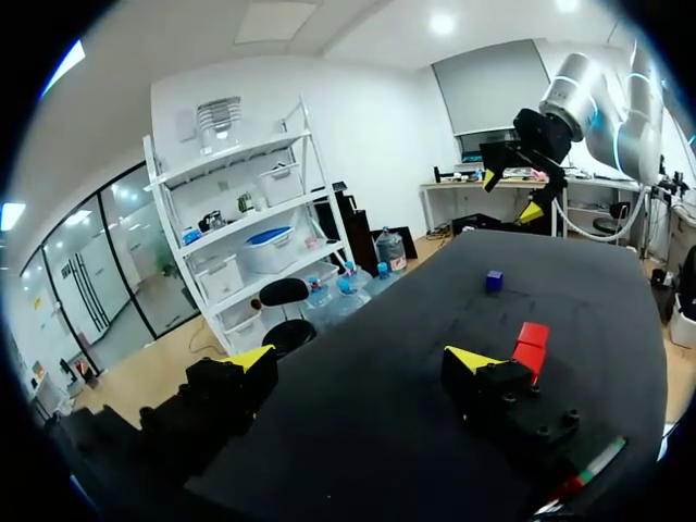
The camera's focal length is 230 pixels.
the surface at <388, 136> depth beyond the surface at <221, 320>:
0.83 m
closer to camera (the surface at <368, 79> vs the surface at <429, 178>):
the surface at <368, 79>
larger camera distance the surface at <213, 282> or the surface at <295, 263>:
the surface at <295, 263>
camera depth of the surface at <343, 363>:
0.37 m
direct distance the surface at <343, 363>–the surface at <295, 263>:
1.21 m
